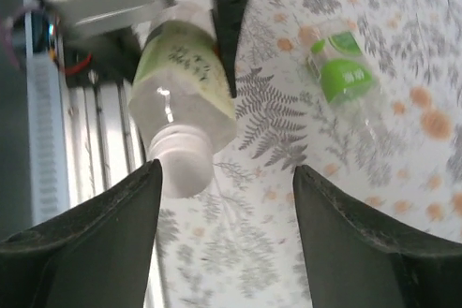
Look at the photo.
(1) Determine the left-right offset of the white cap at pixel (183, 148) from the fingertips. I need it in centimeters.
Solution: left by 2.0 cm
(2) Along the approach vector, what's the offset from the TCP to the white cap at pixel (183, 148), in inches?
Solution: 0.6 in
